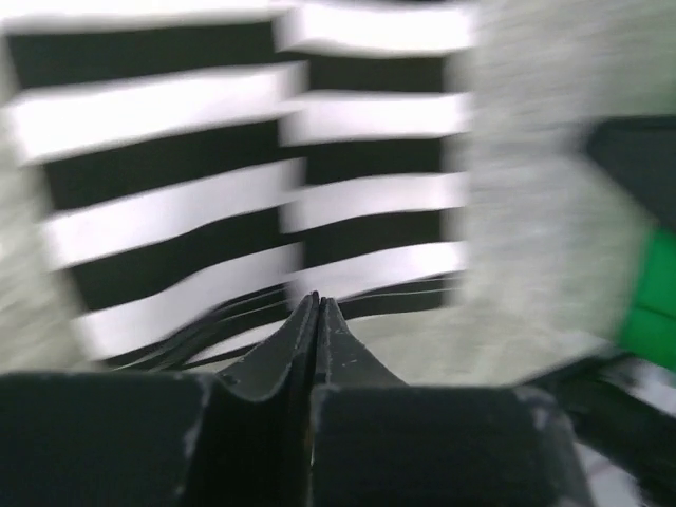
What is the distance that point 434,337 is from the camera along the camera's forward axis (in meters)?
0.273

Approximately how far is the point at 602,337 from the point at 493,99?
0.279 metres

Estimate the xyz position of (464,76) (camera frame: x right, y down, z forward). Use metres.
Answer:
(0.069, -0.097, 0.222)

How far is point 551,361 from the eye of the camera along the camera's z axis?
35.7cm

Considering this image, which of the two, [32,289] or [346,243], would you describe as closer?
[32,289]

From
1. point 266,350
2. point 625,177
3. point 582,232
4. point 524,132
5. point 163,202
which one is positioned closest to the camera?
point 266,350

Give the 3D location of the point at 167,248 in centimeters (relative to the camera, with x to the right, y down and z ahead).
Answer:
(-7.1, -0.3, 17.3)

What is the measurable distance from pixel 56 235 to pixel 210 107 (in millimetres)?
76

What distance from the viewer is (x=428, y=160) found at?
227 mm

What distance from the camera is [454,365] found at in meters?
0.292

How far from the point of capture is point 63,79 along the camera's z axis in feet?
0.460

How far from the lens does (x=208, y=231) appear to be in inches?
7.09

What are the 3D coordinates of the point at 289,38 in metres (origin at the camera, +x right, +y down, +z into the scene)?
(-0.020, -0.092, 0.173)

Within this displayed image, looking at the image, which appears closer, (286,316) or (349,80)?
(349,80)

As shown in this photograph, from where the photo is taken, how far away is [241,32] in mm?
163

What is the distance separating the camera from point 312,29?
6.94 inches

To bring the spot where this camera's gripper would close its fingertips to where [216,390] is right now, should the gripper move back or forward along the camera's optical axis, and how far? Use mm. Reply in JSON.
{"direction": "back", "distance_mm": 111}

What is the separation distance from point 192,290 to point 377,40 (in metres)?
0.143

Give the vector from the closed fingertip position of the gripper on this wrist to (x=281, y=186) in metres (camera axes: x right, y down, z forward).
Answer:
(-0.019, -0.050, 0.041)

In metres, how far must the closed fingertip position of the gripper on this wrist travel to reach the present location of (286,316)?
0.067

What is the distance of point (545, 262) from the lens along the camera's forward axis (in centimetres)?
30.9

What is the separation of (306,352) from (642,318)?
41.1 centimetres

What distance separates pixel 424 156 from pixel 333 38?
3.06 inches

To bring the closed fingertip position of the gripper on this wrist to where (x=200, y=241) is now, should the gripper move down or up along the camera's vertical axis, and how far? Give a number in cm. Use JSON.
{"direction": "up", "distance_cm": 2.4}

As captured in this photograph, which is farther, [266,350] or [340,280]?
[340,280]

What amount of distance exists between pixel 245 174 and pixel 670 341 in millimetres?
394

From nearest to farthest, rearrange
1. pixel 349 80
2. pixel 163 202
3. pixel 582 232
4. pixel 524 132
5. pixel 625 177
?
1. pixel 625 177
2. pixel 163 202
3. pixel 349 80
4. pixel 524 132
5. pixel 582 232
